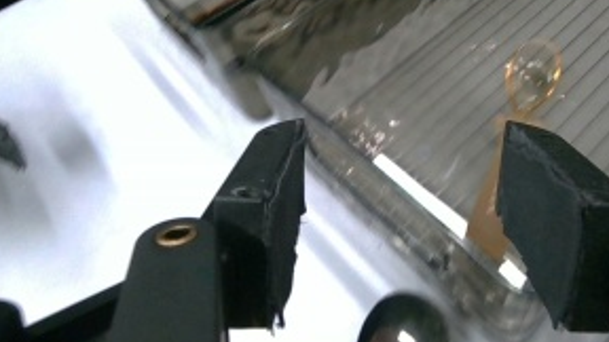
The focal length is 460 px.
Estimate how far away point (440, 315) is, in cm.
18.0
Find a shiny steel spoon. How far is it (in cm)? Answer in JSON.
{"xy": [402, 338], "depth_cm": 17.4}
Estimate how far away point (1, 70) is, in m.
0.364
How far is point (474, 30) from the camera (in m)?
0.299
